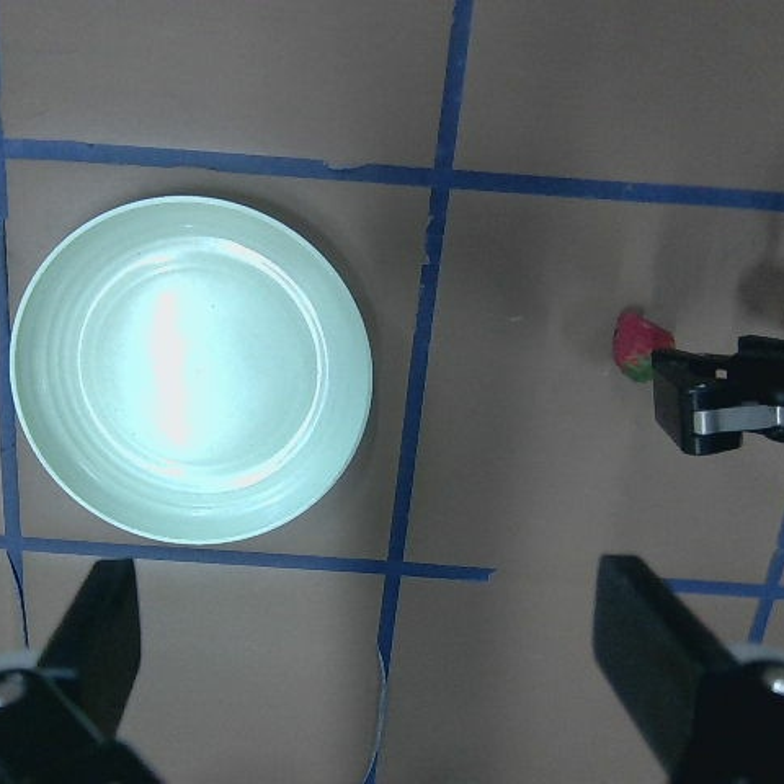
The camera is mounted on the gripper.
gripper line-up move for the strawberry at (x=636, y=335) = Right: 16 centimeters and up: 1 centimeter.
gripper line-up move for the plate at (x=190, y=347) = Left: 8 centimeters and up: 1 centimeter.
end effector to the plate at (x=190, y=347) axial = 27 centimeters.
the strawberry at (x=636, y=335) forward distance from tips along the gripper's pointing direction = 26 centimeters.
